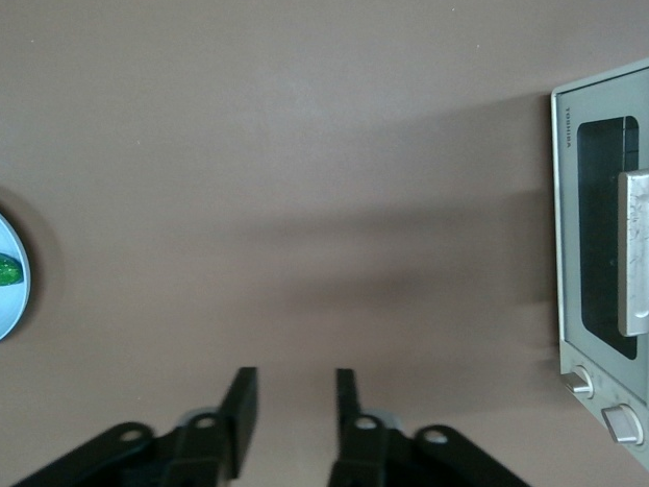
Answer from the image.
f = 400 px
| farther from viewpoint the surface at (152, 455) vs the surface at (309, 15) | The surface at (309, 15) |
| depth order the surface at (156, 67) vs the oven door - farther | The surface at (156, 67) |
| range to the surface at (422, 211) | 496 mm |
